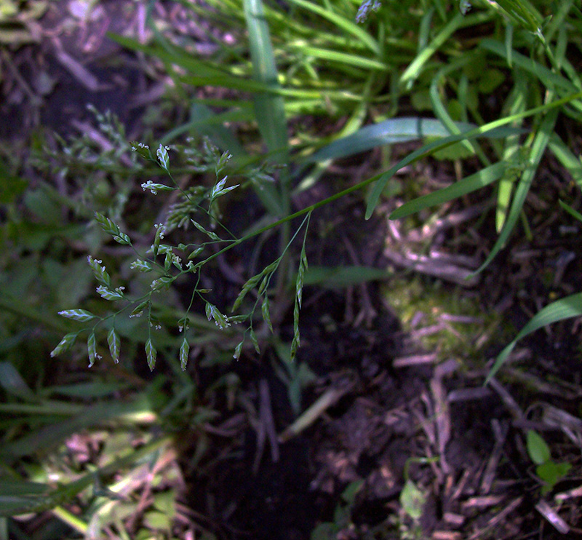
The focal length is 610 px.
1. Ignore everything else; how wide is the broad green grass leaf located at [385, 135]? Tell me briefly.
The broad green grass leaf located at [385, 135]: about 0.004 m.
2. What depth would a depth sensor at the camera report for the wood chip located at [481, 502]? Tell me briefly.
Maybe 0.109 m.
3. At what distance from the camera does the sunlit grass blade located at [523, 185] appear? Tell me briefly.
It's 0.097 m away.
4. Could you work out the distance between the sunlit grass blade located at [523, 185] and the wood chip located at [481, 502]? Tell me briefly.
Looks like 0.056 m.
